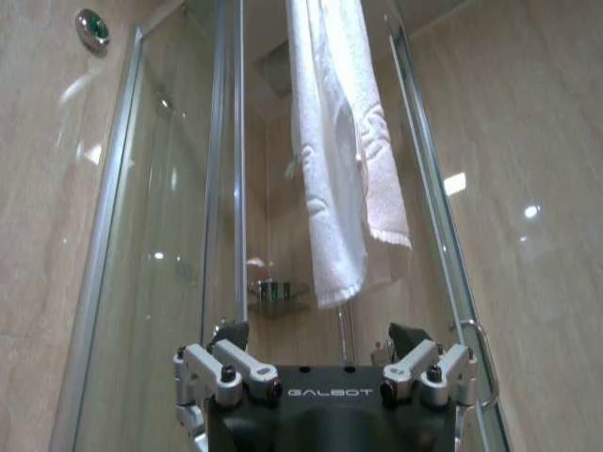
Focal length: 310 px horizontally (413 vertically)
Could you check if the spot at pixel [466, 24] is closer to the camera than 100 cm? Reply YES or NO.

NO

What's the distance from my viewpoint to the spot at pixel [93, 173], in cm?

82.4 cm

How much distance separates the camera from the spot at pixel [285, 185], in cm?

164.2 cm

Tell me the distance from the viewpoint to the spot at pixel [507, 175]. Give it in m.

1.169 m

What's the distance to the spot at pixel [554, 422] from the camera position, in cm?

89.3 cm

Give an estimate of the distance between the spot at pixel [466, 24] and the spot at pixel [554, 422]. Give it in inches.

50.7 in

